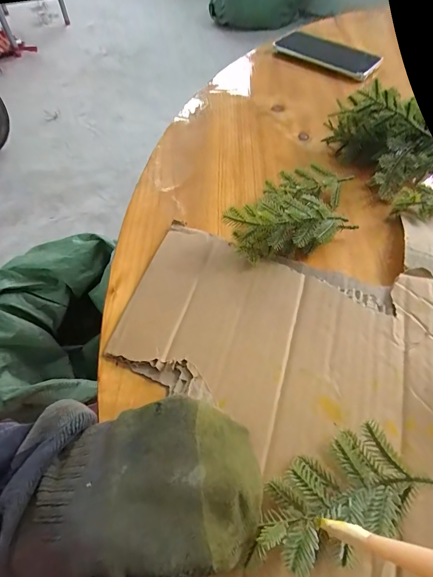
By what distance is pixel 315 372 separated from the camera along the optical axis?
22.9 cm

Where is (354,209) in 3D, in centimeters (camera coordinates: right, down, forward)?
(15.1, -8.6, 34.2)

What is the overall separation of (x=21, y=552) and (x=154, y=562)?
6.7 cm

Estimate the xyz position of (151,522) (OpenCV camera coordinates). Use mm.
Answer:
(-32, 114, 153)

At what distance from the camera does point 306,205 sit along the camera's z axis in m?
0.295

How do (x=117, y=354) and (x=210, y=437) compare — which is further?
(x=117, y=354)

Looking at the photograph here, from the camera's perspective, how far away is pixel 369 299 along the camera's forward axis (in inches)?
10.37

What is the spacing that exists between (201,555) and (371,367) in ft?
0.524

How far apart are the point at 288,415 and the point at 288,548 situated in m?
0.071

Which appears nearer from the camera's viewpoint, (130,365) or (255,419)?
(255,419)

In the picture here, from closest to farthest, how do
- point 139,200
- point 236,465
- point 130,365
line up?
point 236,465 → point 130,365 → point 139,200

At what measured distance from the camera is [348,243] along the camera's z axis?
0.306 metres

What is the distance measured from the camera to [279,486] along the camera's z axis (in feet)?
0.610

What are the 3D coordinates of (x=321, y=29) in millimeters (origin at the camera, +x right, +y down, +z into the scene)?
(192, -475, 576)

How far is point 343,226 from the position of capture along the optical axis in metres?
0.306

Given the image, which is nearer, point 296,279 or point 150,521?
point 150,521

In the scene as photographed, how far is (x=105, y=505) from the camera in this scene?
0.152m

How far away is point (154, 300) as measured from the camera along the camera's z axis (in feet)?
0.881

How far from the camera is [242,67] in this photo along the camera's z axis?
1.630ft

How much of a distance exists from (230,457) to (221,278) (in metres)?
0.144

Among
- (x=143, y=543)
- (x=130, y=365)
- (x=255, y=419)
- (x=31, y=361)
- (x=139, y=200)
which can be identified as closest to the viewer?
(x=143, y=543)

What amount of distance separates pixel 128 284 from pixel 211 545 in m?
0.197

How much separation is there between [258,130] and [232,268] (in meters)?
0.225
